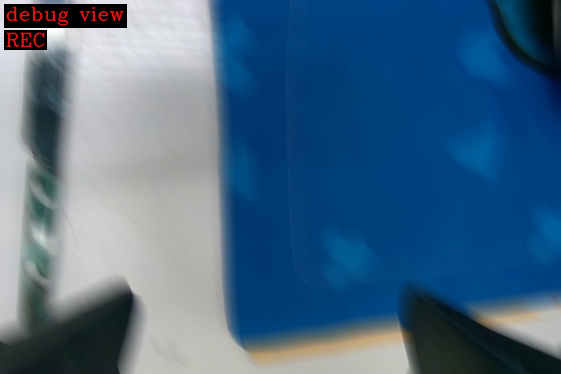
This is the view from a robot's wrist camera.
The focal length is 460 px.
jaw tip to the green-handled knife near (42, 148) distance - 159 millimeters.
